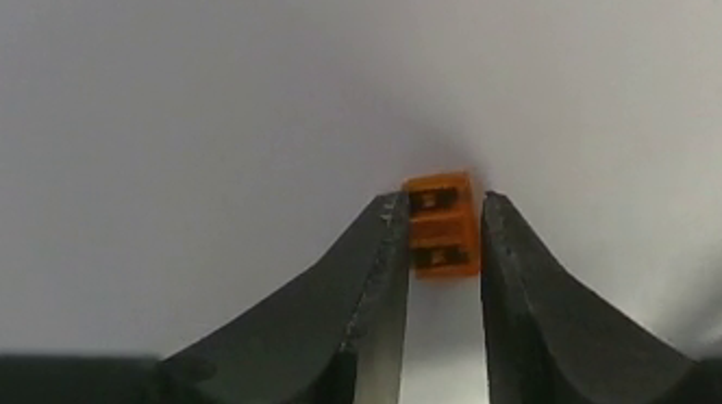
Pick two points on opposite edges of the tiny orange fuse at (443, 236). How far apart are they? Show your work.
Actual size ≈ 1.8 cm
Endpoints: (439, 175), (447, 277)
Size in the image = √((447 − 439)² + (277 − 175)²) = 102 px
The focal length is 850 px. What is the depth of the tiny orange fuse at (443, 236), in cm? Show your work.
Distance = focal length × actual size ÷ size in the image = 850 × 1.8 ÷ 102 = 15.0 cm
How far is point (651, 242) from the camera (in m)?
0.15
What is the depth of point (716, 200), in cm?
15.2
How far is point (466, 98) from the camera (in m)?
0.15
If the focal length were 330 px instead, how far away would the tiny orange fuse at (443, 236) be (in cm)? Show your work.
Distance = focal length × actual size ÷ size in the image = 330 × 1.8 ÷ 102 = 5.8 cm
